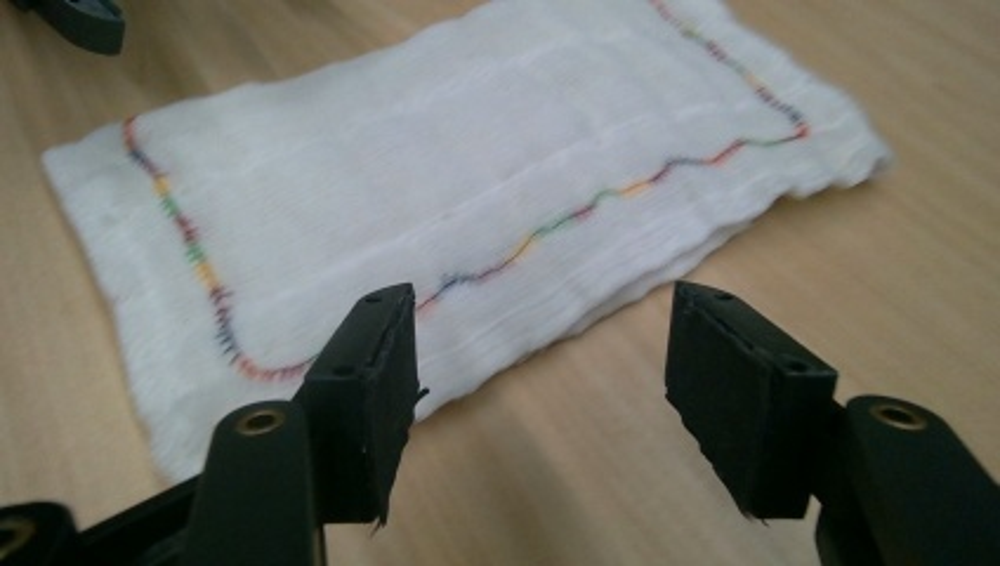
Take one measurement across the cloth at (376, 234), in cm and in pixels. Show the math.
Real span ≈ 28.7 cm
Edge pixels: (116, 318), (835, 89)
Span in pixels = √((835 − 116)² + (318 − 89)²) = 755 px
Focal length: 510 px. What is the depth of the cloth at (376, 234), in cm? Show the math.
Depth = focal length × real span ÷ span in pixels = 510 × 28.7 ÷ 755 = 19.4 cm
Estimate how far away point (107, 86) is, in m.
0.206
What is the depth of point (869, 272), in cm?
18.1
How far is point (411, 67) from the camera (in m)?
0.211
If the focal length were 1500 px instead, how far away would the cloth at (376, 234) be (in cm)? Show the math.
Depth = focal length × real span ÷ span in pixels = 1500 × 28.7 ÷ 755 = 57.0 cm
